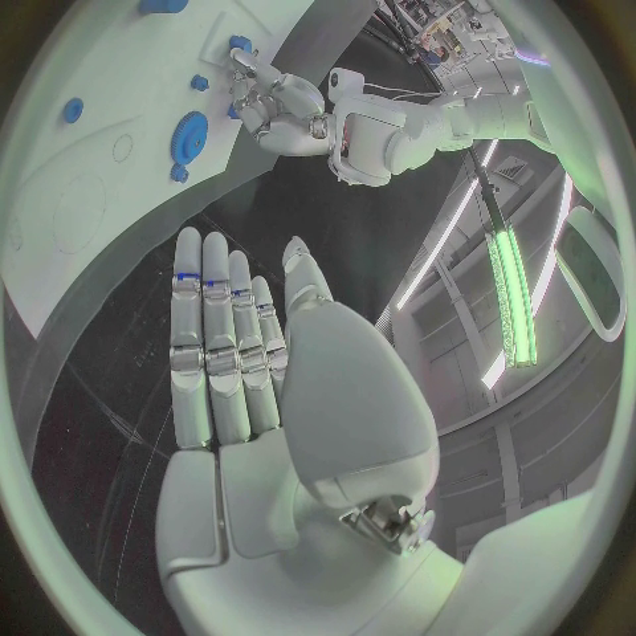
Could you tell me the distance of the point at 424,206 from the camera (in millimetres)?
1104

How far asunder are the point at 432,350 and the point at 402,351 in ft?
2.721

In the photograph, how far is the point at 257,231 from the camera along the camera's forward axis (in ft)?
3.236

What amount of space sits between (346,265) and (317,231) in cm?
28.9

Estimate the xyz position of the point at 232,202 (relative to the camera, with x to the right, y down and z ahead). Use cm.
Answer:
(-45.0, -52.2, 87.7)

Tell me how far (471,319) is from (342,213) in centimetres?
203.8

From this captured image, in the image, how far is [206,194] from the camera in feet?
1.022

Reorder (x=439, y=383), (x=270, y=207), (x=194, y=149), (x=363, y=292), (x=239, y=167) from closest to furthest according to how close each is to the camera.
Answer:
(x=194, y=149)
(x=239, y=167)
(x=270, y=207)
(x=363, y=292)
(x=439, y=383)

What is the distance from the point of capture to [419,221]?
45.37 inches

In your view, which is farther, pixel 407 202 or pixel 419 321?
pixel 419 321

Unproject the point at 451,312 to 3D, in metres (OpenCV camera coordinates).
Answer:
(2.108, -0.062, 2.241)

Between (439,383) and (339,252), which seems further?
(439,383)

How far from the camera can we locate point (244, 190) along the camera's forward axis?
0.861 m

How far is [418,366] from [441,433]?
0.824 meters

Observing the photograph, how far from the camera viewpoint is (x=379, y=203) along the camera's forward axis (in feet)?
3.459

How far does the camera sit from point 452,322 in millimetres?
2219

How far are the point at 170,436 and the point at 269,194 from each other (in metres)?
1.050

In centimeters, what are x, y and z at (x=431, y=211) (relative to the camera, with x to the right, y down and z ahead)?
(93.2, -66.4, 112.9)

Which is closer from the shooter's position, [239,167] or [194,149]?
[194,149]

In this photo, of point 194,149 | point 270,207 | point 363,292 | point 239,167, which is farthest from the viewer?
point 363,292

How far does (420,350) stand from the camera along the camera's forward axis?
7.835 feet

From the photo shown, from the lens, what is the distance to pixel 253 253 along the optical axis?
40.68 inches

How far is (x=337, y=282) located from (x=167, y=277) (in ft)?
3.314
